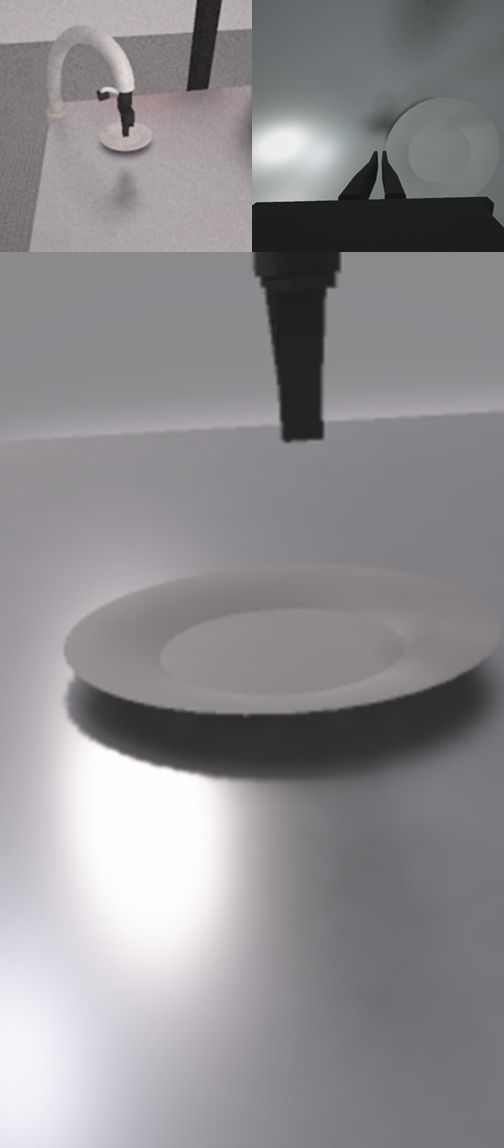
[request] Find the real distance, not the image one, between the point at x=381, y=101 and the plate @ x=443, y=149. Answer in inches.
[reply] Approx. 5.5 inches.
[request] Distance of the plate @ x=443, y=149 from the lens in inches?
[reply] Approx. 8.6 inches.
[request] How far is the point at x=314, y=19 from the point at x=278, y=43 in inches?
[reply] Approx. 2.7 inches.
[request] What's the z-distance of the point at x=381, y=101 from the camera in inches?
[reply] Approx. 8.5 inches.
[request] Estimate how far the point at x=276, y=28 lies from the point at x=484, y=151 in the physical scene. Answer in inches.
[reply] Approx. 15.4 inches.
[request] Checking: how far is the point at x=314, y=19 from my camera right now in inches?
[reply] Approx. 8.1 inches.
